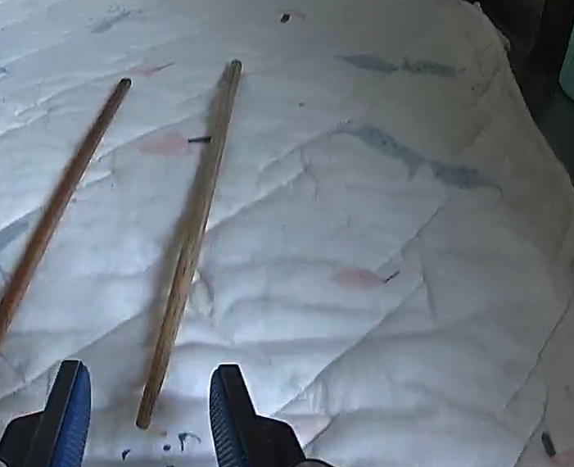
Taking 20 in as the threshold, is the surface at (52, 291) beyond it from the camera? no
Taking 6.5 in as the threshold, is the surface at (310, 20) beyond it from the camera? yes
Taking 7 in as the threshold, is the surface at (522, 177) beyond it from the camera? yes
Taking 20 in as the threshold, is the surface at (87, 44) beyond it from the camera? no
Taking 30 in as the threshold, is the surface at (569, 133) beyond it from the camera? no
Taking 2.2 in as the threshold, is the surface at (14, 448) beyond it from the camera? yes
